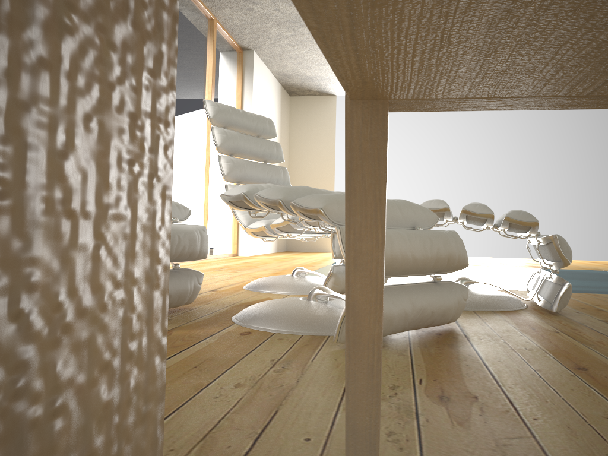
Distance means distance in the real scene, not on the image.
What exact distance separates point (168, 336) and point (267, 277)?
129 cm

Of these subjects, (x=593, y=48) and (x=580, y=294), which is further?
(x=580, y=294)

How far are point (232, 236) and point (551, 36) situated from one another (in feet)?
19.3

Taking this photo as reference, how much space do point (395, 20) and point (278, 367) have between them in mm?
932

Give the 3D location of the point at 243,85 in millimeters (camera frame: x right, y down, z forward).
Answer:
(-726, -1509, 6281)

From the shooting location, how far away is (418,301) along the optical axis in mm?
1428

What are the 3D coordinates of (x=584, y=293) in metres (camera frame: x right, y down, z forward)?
(1.48, 0.43, 2.79)

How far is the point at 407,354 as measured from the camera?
4.08ft

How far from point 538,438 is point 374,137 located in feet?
1.85

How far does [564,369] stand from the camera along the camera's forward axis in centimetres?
114

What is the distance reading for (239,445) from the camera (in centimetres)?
69

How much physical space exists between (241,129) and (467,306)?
1554 mm

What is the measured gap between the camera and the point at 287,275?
8.69 feet

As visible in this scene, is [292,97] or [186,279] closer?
[186,279]

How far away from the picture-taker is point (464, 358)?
4.00 feet

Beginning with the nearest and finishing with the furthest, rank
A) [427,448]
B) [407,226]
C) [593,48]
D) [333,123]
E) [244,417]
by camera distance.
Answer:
[593,48] < [427,448] < [244,417] < [407,226] < [333,123]

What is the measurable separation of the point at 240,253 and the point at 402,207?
4.74 meters

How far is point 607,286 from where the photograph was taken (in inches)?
128

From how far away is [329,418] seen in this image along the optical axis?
797 mm

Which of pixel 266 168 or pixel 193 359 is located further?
pixel 266 168

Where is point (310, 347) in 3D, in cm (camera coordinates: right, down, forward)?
(2, 33, 130)

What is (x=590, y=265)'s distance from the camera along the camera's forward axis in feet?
20.0

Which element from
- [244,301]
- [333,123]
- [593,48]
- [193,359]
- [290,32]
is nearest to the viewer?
[593,48]
